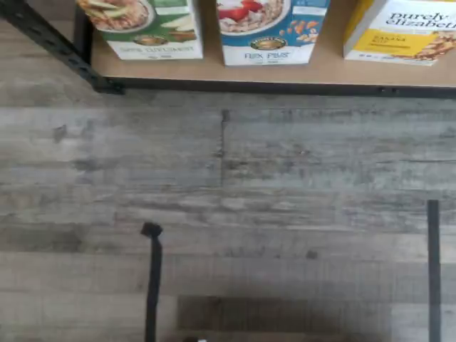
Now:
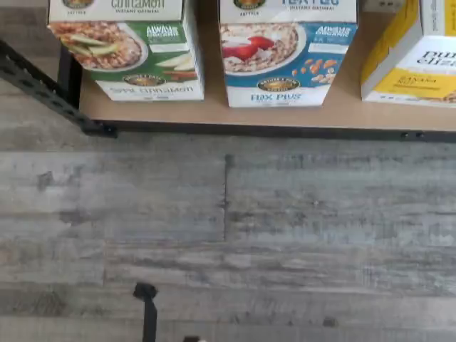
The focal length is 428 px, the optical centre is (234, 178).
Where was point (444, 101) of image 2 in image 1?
[415, 59]
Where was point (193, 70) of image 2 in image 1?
[193, 30]
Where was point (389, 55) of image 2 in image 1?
[364, 17]
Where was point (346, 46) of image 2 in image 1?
[325, 9]
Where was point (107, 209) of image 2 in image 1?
[117, 158]
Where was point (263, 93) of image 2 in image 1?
[255, 52]
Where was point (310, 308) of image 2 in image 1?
[296, 244]
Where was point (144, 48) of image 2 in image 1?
[151, 11]
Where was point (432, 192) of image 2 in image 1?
[406, 143]
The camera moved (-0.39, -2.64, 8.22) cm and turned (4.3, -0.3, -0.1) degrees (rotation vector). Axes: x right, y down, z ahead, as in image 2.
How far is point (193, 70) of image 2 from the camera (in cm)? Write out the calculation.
Same point in image 1: (193, 30)
Lens distortion: small
Without the rotation = (193, 30) rotated by (-4.3, 0.3, 0.1) degrees = (196, 65)
Shift in y = 65 - 70 = -5 px, too small to triangulate
Estimated depth ≈ 48.9 cm
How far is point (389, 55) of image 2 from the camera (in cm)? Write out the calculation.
Same point in image 1: (364, 17)
Lens distortion: small
Without the rotation = (364, 17) rotated by (-4.3, 0.3, 0.1) degrees = (363, 53)
Shift in x = 363 - 389 = -26 px
Pixels from centre = 363 - 234 = 129 px
Depth = (focal length · move right - pixels from centre · move ahead) / shift = (428 · (-0.39) - 129 · 8.22) / (-26) = (-166.92 - 1060.38) / (-26) = -1227.3 / (-26) = 47.2 cm
